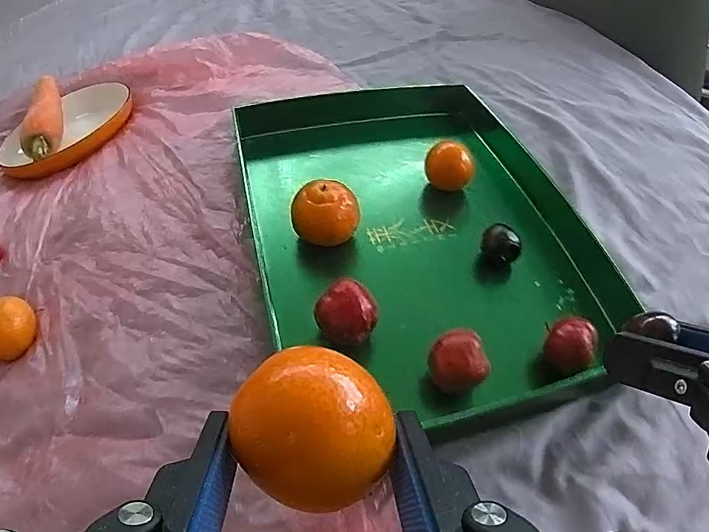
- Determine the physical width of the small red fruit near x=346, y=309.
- 3.4 cm
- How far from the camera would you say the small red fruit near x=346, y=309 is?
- 24.8 cm
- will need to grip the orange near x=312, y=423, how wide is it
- 3.8 cm
